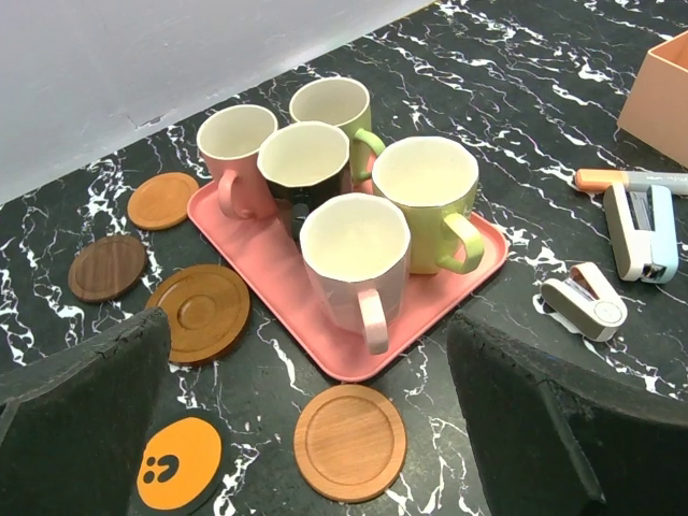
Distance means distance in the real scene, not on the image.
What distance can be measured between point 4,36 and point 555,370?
0.646 m

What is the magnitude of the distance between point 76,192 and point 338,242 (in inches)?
16.41

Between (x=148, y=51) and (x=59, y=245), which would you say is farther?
(x=148, y=51)

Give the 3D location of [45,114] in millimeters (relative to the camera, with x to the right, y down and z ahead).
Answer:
(-383, -184, 570)

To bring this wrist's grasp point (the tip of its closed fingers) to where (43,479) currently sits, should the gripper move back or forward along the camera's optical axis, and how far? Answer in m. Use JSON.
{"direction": "back", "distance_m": 0.072}

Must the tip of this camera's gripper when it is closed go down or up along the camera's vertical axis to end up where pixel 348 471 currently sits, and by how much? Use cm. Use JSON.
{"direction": "down", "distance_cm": 14.4}

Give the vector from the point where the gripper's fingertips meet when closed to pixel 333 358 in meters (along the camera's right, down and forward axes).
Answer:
(0.003, 0.069, 0.261)

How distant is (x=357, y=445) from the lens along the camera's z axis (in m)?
0.363

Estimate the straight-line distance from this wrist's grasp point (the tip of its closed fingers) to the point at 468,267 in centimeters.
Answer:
24.3

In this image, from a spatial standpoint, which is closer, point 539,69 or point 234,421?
point 234,421

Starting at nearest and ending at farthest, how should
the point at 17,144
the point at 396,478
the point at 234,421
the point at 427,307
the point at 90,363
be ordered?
the point at 90,363 < the point at 396,478 < the point at 234,421 < the point at 427,307 < the point at 17,144

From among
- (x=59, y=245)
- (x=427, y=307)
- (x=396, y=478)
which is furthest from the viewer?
(x=59, y=245)

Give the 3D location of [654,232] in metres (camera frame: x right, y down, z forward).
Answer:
(0.272, -0.022, 0.424)

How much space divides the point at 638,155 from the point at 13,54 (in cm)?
71.2

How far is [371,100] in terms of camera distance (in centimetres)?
62.8

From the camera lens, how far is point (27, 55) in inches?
20.45

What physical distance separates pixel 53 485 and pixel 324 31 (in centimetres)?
73.9

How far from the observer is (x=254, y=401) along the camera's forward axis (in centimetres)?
39.7

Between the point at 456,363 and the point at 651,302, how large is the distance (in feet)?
1.179

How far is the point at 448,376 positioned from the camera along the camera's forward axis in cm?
39.5

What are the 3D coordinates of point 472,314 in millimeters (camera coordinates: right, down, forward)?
(115, 51, 427)

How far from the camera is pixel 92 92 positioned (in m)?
0.587

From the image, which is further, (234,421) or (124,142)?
(124,142)

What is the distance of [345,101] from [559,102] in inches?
11.10

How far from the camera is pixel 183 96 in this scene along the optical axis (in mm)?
656

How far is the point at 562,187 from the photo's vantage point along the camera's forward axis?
50.4 cm

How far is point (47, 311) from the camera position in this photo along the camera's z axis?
0.475 meters
